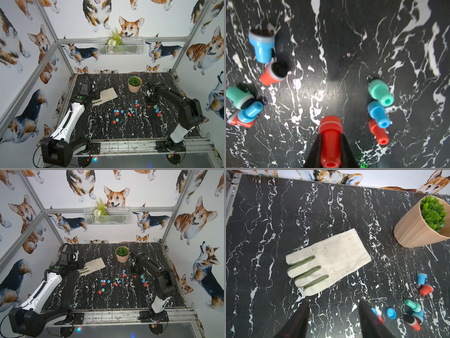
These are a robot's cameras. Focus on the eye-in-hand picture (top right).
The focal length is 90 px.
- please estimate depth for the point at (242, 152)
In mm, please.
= 220
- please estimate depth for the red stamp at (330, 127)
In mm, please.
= 87
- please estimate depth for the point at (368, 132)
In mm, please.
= 203
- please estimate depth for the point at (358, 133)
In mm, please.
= 204
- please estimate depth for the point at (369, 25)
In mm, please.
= 125
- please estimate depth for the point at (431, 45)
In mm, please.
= 138
